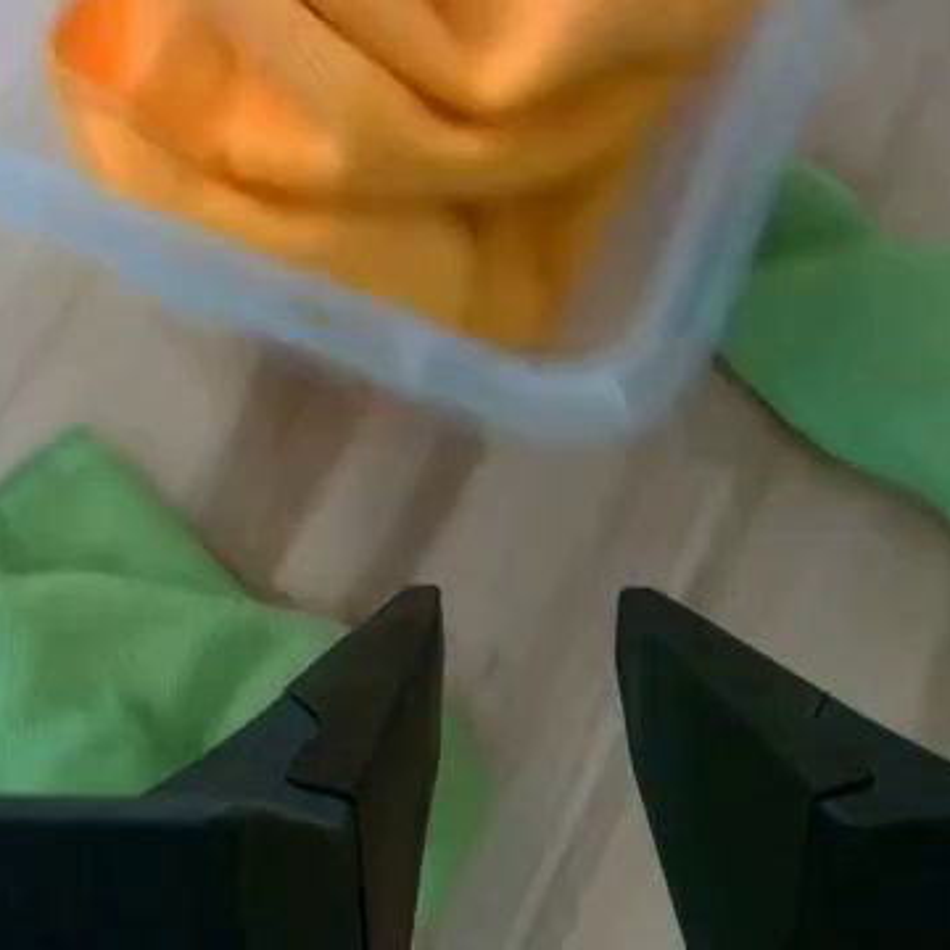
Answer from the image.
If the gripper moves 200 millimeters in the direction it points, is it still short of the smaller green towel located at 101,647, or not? no
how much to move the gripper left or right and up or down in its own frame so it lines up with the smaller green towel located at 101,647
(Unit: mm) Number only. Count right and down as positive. (-118, 78)
